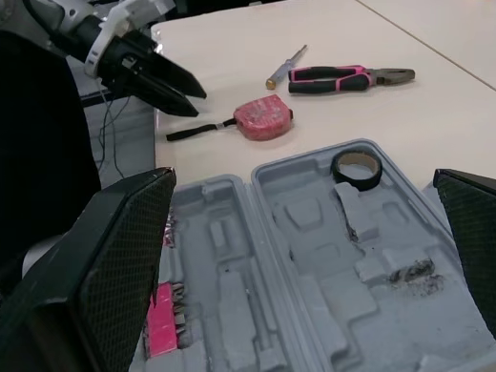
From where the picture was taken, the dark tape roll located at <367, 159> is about thirty-three centimetres away.
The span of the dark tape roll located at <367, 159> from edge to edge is four centimetres.
